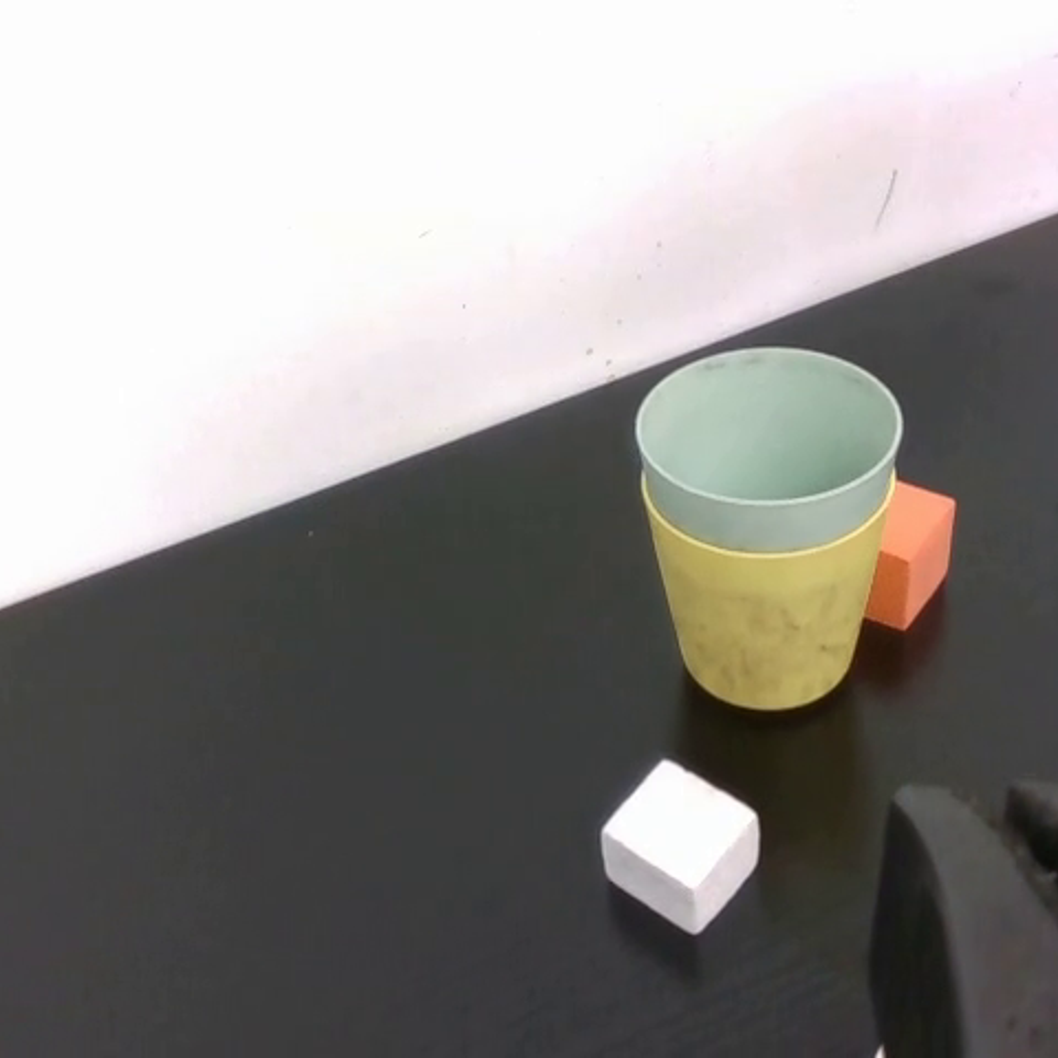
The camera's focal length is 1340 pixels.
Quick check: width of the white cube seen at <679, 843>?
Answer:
Around 4.4cm.
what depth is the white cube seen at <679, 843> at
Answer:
Around 40.4cm.
